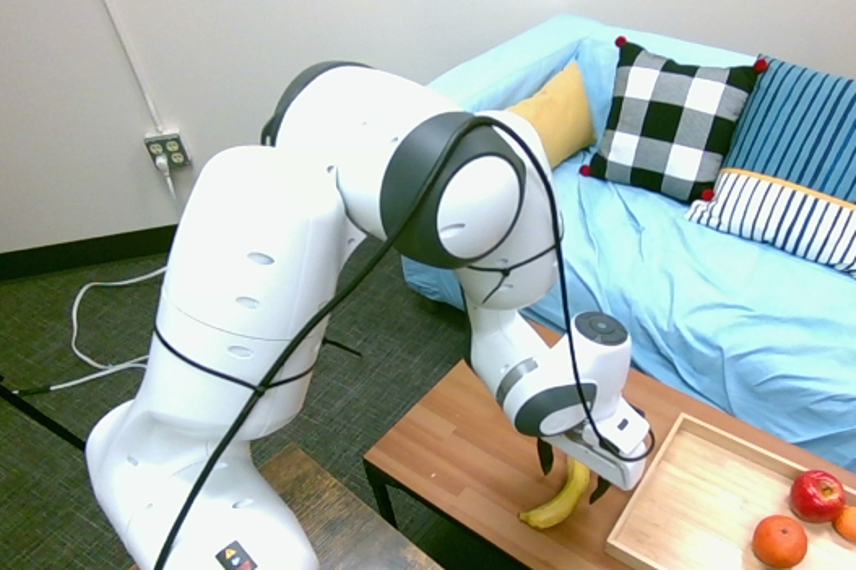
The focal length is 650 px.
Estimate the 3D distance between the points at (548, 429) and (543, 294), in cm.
22.4
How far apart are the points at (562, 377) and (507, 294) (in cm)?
19.8
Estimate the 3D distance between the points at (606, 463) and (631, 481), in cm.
4.2
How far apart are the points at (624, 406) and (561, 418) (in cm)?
15.0
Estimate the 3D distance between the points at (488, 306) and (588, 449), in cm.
36.9
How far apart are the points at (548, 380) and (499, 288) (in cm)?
20.1
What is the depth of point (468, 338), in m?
0.849
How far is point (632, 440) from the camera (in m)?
0.875
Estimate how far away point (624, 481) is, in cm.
92.3
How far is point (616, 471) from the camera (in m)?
0.925
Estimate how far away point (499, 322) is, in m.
0.815
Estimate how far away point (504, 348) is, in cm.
82.2
